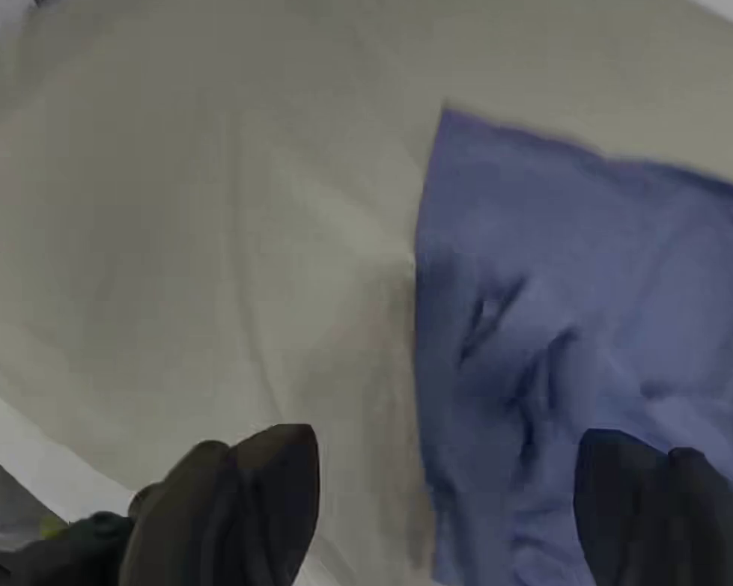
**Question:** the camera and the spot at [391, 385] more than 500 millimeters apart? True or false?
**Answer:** false

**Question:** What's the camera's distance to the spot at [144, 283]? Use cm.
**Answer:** 24.8 centimeters from the camera.

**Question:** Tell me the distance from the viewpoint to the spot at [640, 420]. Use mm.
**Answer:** Estimated at 200 millimeters.

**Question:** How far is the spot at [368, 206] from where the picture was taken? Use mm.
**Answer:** Roughly 269 millimeters.

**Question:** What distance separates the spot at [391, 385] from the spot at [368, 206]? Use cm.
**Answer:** It's about 11.6 centimeters.

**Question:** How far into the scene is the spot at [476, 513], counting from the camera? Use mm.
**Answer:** Looks like 185 millimeters.

